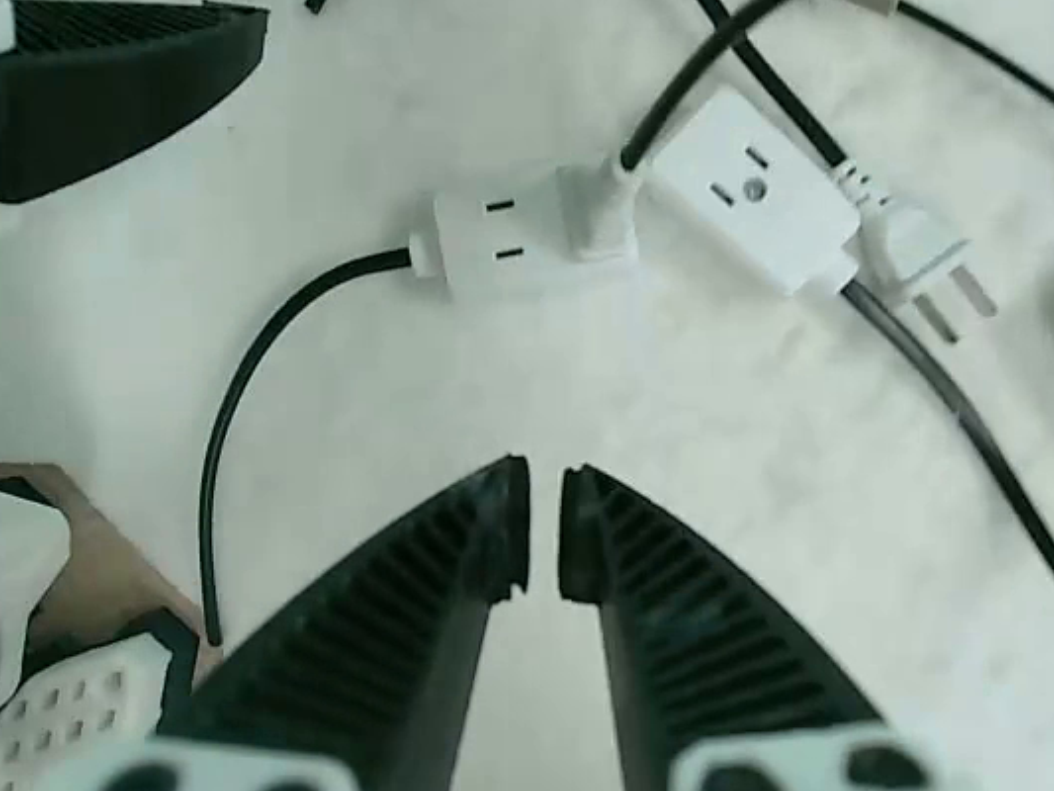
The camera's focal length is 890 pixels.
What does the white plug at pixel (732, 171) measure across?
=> 2.9 centimetres
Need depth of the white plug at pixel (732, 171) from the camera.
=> 21.0 centimetres
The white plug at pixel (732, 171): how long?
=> 5.4 centimetres
